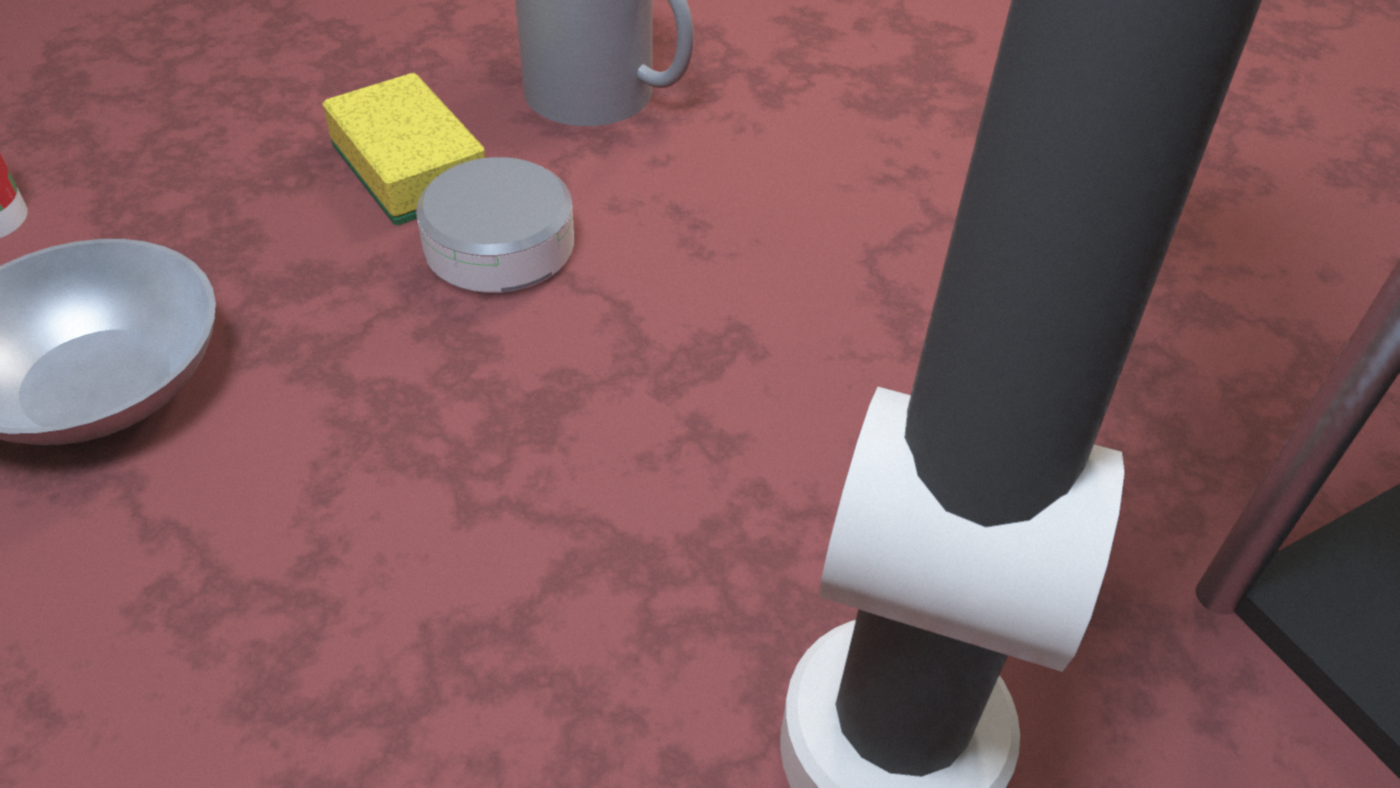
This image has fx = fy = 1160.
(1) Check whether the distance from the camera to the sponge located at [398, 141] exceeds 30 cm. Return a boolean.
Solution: true
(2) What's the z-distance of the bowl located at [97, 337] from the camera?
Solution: 60.2 cm
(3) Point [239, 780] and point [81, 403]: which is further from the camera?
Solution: point [81, 403]
